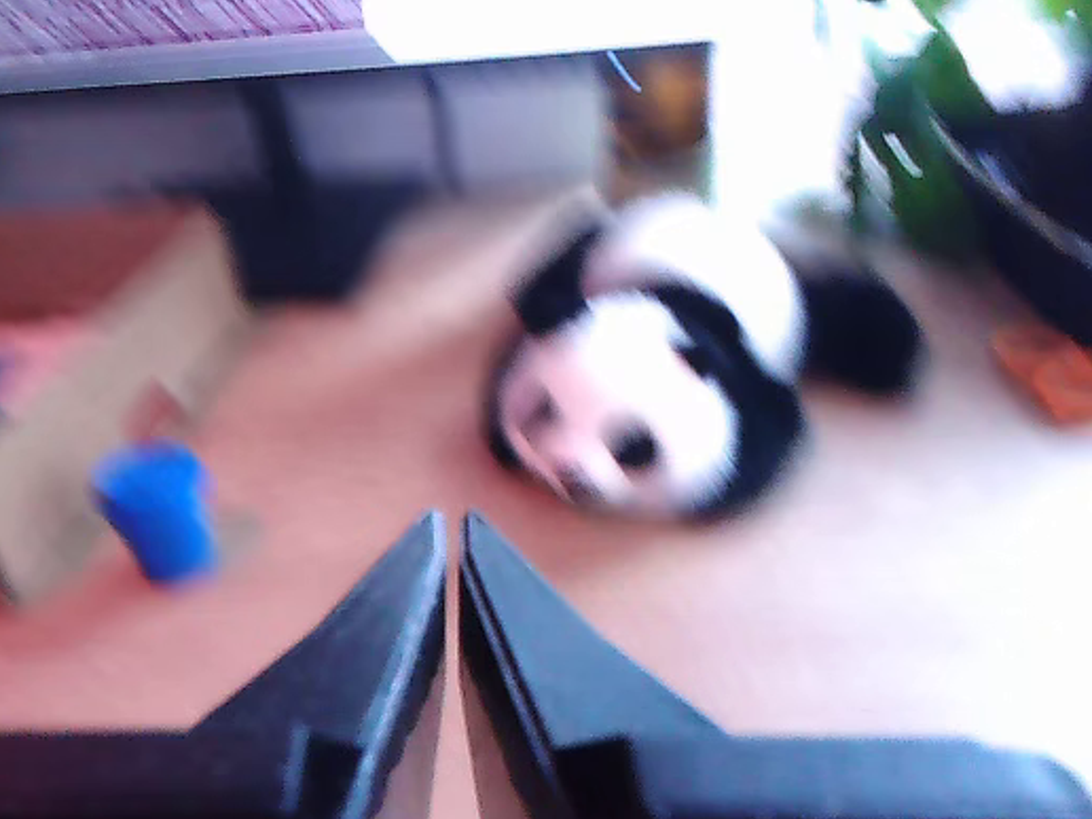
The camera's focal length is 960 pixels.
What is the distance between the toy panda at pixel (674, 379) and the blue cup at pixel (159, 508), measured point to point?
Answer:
Around 6.8 inches
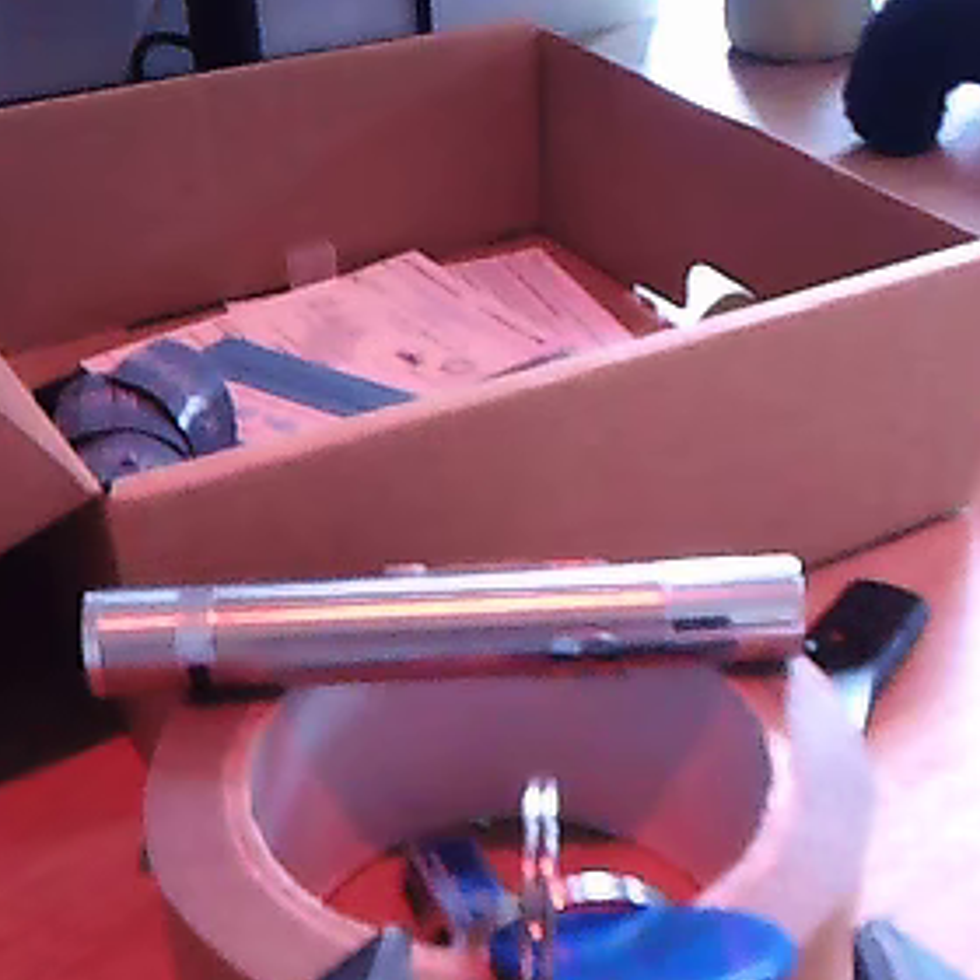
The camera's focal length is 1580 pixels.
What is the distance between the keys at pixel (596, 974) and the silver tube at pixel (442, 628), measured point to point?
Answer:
Around 2.8 inches
